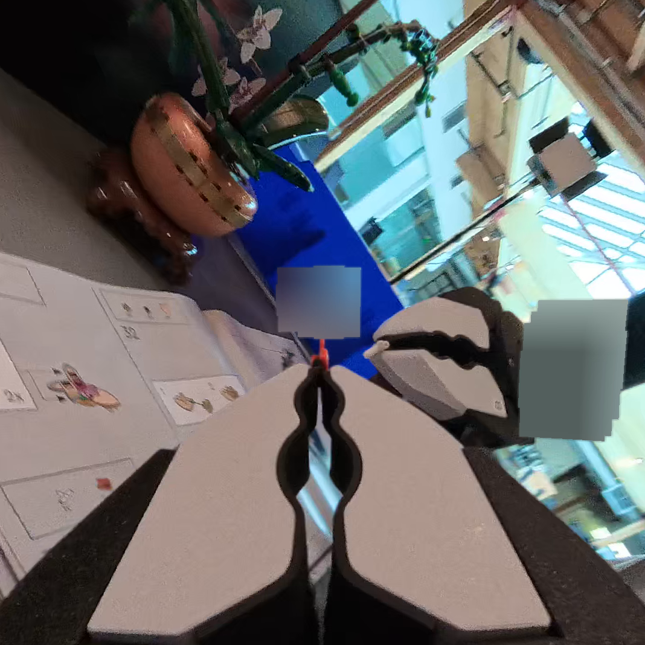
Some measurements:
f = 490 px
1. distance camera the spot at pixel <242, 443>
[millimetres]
94mm
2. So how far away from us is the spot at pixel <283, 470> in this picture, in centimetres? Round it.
9cm
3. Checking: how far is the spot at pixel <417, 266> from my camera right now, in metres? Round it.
2.61m
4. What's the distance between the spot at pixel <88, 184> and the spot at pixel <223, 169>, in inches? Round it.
3in
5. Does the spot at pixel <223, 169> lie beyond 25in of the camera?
no
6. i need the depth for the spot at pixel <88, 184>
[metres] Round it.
0.30m
